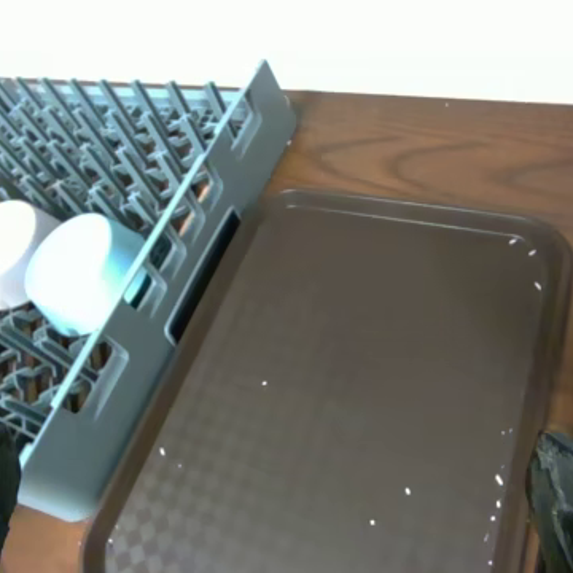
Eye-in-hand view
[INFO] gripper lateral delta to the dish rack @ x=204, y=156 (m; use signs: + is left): 0.06
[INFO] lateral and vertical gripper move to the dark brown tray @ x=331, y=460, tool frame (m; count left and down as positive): [-0.05, 0.21]
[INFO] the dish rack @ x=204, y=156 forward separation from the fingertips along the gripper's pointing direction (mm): 407
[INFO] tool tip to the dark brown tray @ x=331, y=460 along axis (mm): 231
